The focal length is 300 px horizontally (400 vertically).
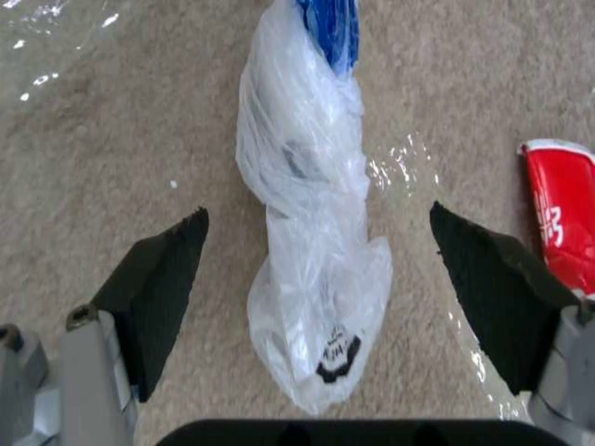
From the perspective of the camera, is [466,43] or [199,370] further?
[466,43]

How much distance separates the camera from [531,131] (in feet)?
0.682

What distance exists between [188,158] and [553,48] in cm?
25.6

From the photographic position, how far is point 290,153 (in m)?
0.113

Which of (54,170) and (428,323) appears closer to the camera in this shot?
(54,170)

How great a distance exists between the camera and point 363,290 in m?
0.130

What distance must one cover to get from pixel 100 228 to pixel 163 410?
6.8cm

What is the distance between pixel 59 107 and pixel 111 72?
0.024 meters

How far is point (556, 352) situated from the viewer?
0.073 m

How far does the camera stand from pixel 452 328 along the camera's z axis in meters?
0.186

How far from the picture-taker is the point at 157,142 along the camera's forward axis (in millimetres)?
137

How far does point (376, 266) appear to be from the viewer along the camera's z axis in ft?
0.449

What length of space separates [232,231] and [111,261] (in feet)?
0.175

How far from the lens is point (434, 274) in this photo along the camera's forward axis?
0.182m

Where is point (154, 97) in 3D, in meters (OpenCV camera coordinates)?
(-0.066, -0.044, 0.136)

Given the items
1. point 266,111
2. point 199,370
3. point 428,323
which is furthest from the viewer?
point 428,323

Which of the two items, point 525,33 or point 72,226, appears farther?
point 525,33

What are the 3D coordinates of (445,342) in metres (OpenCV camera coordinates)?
(0.089, 0.054, 0.185)

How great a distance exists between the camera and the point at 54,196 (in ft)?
0.413

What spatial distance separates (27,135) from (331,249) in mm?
130

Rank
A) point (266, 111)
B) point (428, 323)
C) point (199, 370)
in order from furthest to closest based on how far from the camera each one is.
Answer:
point (428, 323) → point (199, 370) → point (266, 111)

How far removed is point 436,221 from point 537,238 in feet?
0.453

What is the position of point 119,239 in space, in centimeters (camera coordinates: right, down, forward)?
(-8.0, 0.5, 13.3)
